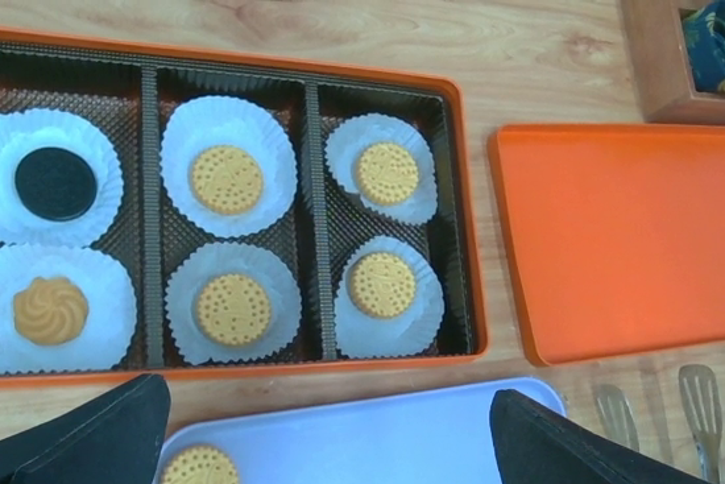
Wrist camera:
<question>Would a leftward sideways sweep of the gripper, in the camera's view, be the direction that could clip the black cookie seen at (57,183)?</question>
<answer>Yes.</answer>
<question>If the goal is to get the brown swirl seen at (49,303) nearer the photo's vertical midline, should I tap its right or left side?</question>
<answer>Left.</answer>
<question>In the camera's view, which way, right or left, should the brown swirl seen at (49,303) be pushed to move it away from the gripper?</question>
<answer>Left.</answer>
<question>Cropping in from just one edge, from which edge, top or bottom, would the black cookie seen at (57,183) survive longer than the brown swirl seen at (49,303)?</question>
<answer>Bottom.</answer>
